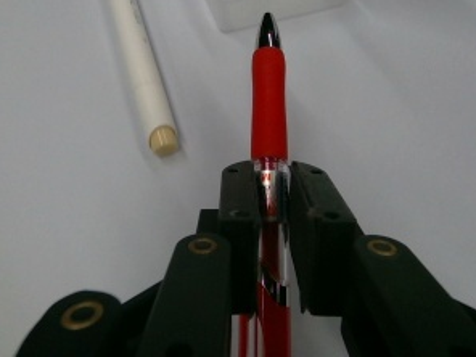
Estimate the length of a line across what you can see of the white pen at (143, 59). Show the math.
Real size ~ 1.2 cm
Opposite edges: (126, 65), (153, 57)
Size in pixels = sqrt((153 - 126)**2 + (65 - 57)**2) = 28 px
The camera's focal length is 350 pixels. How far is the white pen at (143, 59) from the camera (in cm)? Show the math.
Depth = focal length * real size / size in pixels = 350 * 1.2 / 28 = 15.0 cm
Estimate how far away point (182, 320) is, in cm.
5.0
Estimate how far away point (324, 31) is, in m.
0.174
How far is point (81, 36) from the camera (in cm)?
16.2
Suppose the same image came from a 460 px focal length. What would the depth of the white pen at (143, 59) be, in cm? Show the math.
Depth = focal length * real size / size in pixels = 460 * 1.2 / 28 = 19.7 cm
